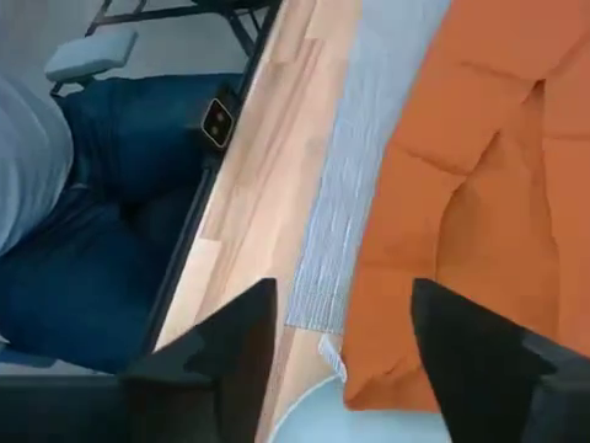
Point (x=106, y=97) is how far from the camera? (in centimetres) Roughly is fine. Approx. 77 centimetres
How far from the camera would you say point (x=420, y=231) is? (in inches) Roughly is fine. Approx. 12 inches
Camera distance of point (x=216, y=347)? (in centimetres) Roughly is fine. Approx. 7 centimetres
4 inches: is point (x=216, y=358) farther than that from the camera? No
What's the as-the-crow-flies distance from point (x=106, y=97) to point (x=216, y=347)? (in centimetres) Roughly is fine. Approx. 83 centimetres
